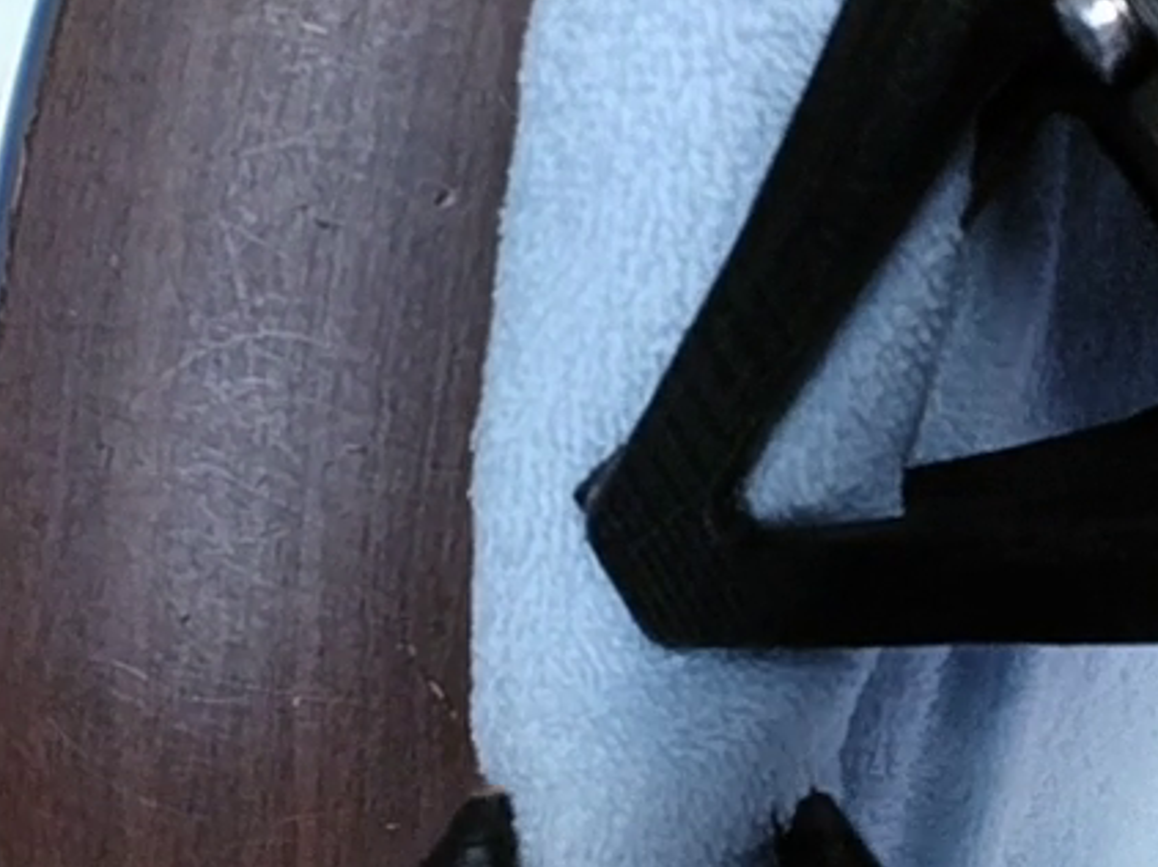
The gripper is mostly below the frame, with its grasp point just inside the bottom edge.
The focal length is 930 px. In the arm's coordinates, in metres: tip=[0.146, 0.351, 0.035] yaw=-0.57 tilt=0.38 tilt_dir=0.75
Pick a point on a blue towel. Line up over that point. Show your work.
Blue towel: at (1118, 824)
Spot straight below the gripper: (648, 838)
Error right in the picture ≈ 0.071 m
Error up in the picture ≈ -0.020 m
Picture right, in the arm's axes = (cos(yaw), sin(yaw)) = (cos(-0.57), sin(-0.57)) = (0.842, -0.540)
Picture up, in the arm's axes = (-sin(yaw), cos(yaw)) = (0.540, 0.842)
Move = error right · picture right + error up · picture up = 0.071 · (0.842, -0.540) + (-0.020) · (0.540, 0.842) = (0.049, -0.055) m
Goal = tip + move = (0.146, 0.351) + (0.049, -0.055) = (0.195, 0.296) m
Length of the move = √(0.049² + (-0.055)²) = 0.074 m
Lined up already (within 0.02 m)? 0.074 ≥ 0.02, so no
